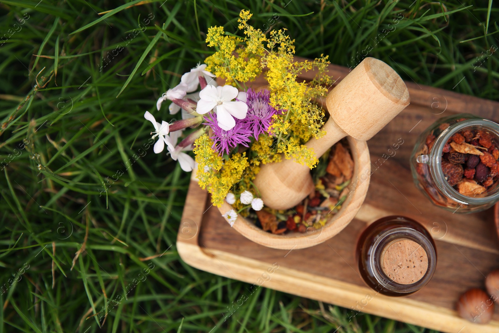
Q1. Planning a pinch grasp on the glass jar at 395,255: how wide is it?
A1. About 5.3 cm

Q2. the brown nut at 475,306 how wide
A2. About 2.4 cm

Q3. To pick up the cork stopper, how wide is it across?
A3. About 3.0 cm

